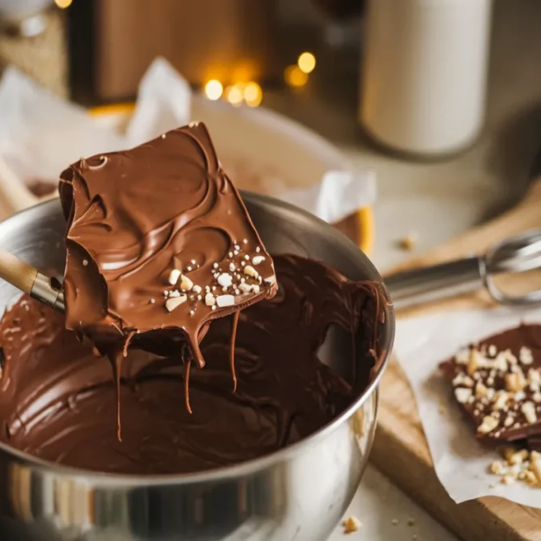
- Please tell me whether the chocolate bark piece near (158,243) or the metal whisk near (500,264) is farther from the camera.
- The metal whisk.
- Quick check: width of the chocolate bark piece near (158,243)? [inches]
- About 3.2 in.
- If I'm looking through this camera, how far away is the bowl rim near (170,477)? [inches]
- About 23.7 in.
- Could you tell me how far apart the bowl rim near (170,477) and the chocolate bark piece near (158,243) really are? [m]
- About 0.117 m.
